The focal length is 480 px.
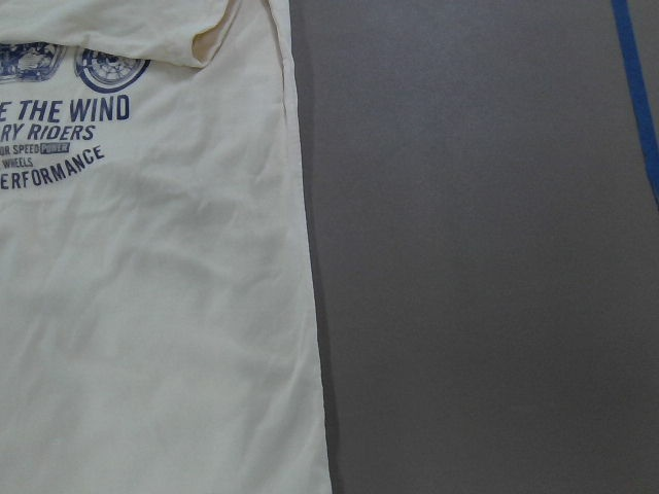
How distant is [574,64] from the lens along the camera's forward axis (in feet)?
0.970

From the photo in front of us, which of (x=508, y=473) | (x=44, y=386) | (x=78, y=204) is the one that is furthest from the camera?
(x=78, y=204)

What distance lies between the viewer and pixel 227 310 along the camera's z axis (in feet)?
0.906

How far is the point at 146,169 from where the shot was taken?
296mm

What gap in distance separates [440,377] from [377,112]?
0.163 m

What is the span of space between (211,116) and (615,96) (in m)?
0.250

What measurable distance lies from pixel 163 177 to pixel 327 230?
10.8cm

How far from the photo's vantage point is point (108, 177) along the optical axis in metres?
0.296

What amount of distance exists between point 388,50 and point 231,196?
138 millimetres

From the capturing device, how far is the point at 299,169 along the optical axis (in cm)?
29.3

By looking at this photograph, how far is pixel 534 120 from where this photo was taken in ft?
0.951

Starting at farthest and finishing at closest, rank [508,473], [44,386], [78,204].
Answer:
[78,204] > [44,386] > [508,473]

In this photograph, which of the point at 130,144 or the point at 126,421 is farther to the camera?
the point at 130,144

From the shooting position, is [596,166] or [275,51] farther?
[275,51]

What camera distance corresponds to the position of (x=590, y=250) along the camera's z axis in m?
0.271

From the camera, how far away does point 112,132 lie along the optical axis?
30.3 cm

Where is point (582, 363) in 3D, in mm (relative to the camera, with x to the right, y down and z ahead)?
(137, 64, 259)

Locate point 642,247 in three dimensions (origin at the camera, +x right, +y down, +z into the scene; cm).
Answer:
(17.7, 0.1, 26.9)

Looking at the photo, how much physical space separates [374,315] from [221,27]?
0.213 m

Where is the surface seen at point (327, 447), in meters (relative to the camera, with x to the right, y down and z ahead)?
(-0.002, 0.109, 0.258)

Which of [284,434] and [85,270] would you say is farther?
[85,270]

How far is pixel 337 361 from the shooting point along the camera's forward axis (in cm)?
26.7

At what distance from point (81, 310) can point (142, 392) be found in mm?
62
